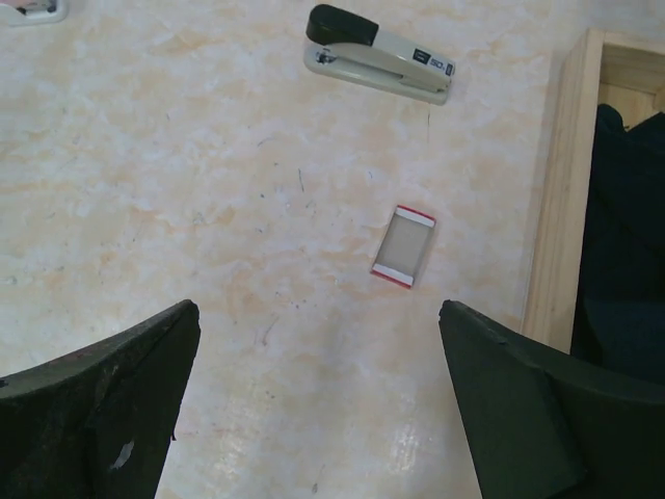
### In the approach direction, what's the distance between the fingertips and the small red-edged box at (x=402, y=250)?
[a] 7cm [b] 23cm [c] 11cm [d] 16cm
[d] 16cm

### Does the small red-edged box lie left or right of the jaws?
[a] left [b] right
[b] right

### Is the stapler at (x=351, y=51) on the left or right of the gripper as seen in the photo?
[a] left [b] right
[b] right

### camera to the stapler at (x=351, y=51) distance pls
[a] 17cm [b] 26cm [c] 58cm [d] 39cm
[d] 39cm

